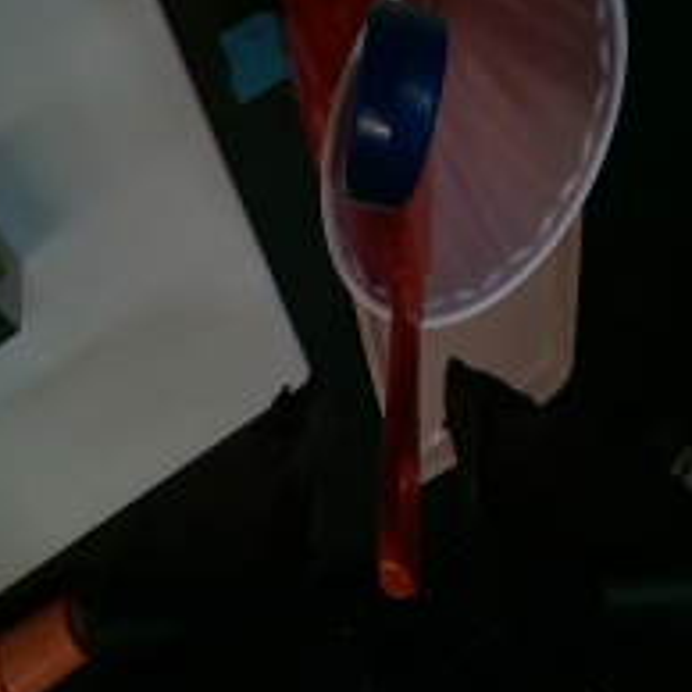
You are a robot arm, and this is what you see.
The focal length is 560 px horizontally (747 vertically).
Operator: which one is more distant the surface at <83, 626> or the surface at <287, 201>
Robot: The surface at <83, 626>.
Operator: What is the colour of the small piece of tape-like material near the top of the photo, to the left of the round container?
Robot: Light blue
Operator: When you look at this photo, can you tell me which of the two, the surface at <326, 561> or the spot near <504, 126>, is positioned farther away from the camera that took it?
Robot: The surface at <326, 561>.
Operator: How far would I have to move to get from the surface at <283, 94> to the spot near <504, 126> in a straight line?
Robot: ~0.089 metres.
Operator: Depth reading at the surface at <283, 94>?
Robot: ~0.227 metres.
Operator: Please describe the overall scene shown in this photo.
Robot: The photo is a dimly lit close view of several items on a dark surface. A translucent ridged container, a dark blue round object and a long red handle-like piece occupy the centre and top, with a pale tray-like item beneath them. A large white panel fills the left side, and an orange object is partly visible in the lower left corner.
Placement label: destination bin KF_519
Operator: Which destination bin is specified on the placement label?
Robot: The placement label specifies destination bin KF_519.
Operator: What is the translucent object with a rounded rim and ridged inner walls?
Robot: It appears to be an open plastic container, such as a bowl or cup.
